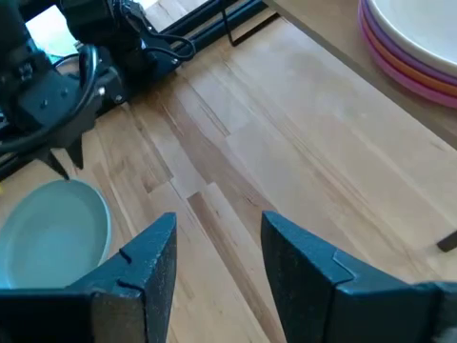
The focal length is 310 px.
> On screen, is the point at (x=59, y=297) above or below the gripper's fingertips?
Below
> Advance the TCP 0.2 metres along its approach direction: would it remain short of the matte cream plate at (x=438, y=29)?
No
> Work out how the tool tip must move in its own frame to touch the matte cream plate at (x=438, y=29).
6.3 inches right / 2.9 inches up / 5.4 inches forward
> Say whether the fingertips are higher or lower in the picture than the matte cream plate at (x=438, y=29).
Lower
